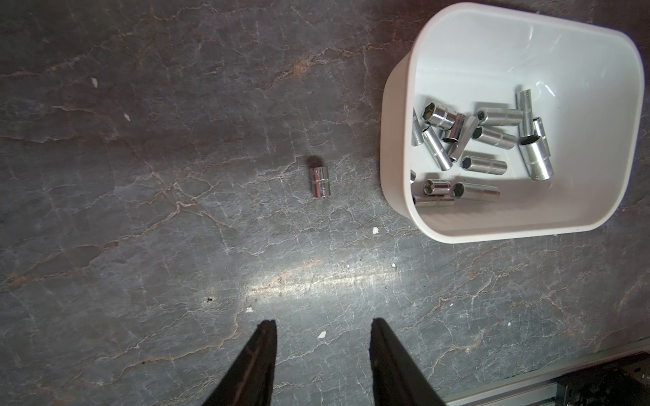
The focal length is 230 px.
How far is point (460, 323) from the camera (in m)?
0.283
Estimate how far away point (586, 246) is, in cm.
31.9
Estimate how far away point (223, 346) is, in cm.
21.7
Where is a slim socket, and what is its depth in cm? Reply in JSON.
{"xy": [475, 164], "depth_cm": 24.2}
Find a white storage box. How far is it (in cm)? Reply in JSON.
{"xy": [484, 52], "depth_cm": 21.4}
